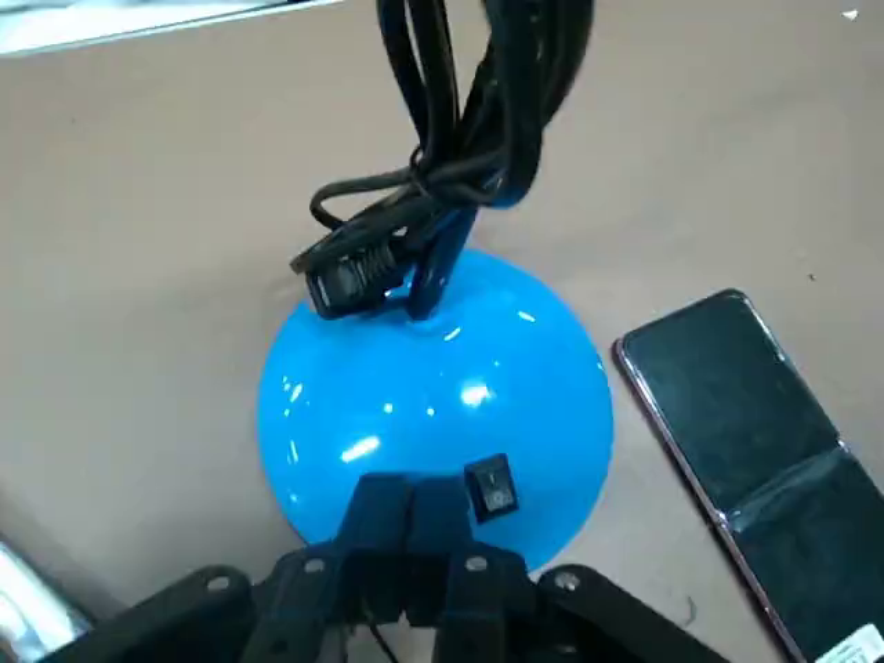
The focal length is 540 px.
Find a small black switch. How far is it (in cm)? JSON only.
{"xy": [491, 486], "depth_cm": 17.3}
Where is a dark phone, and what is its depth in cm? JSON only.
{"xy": [753, 442], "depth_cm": 22.4}
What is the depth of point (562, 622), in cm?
9.0
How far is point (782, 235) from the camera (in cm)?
27.5
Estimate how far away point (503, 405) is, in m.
0.213
